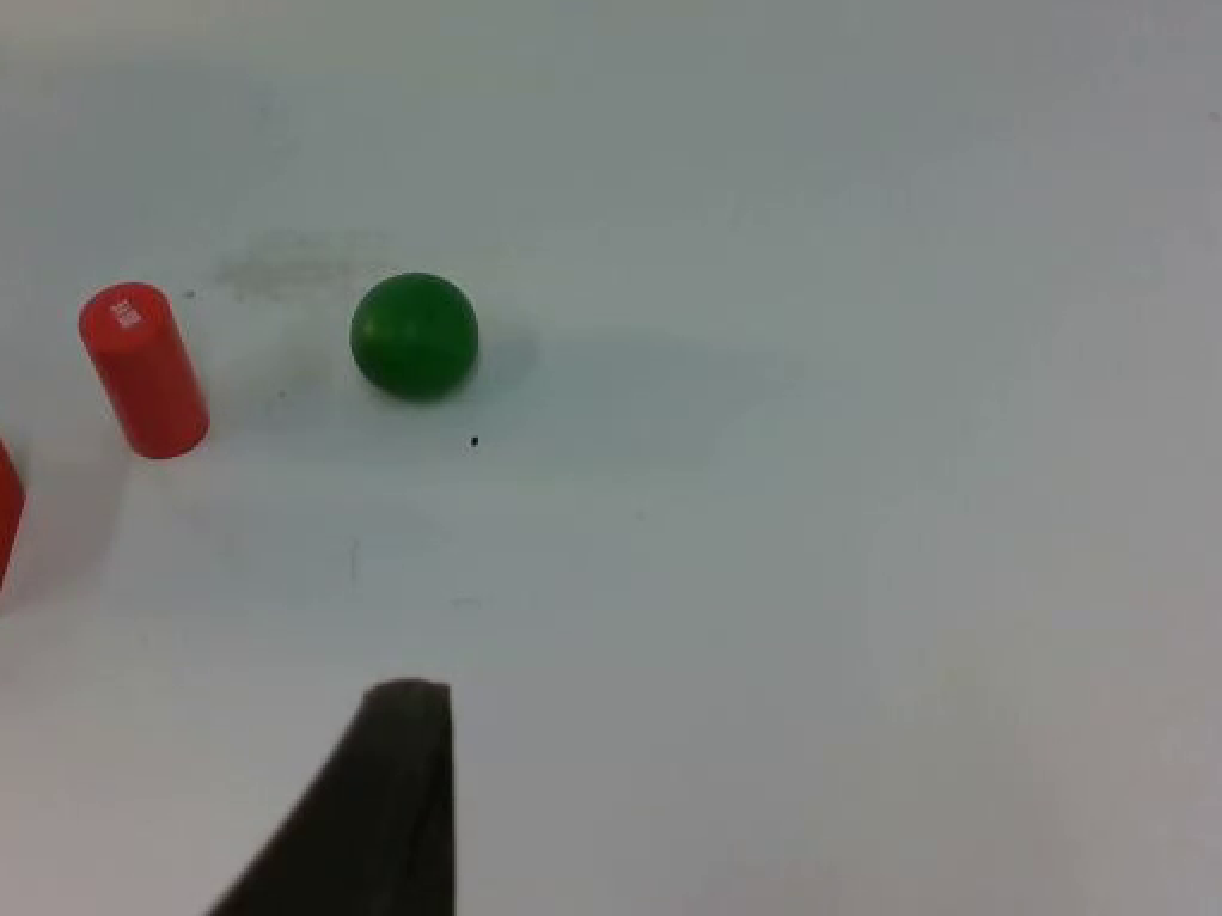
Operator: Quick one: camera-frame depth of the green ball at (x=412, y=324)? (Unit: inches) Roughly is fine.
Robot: Around 19 in.
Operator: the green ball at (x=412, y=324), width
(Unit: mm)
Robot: Around 43 mm.
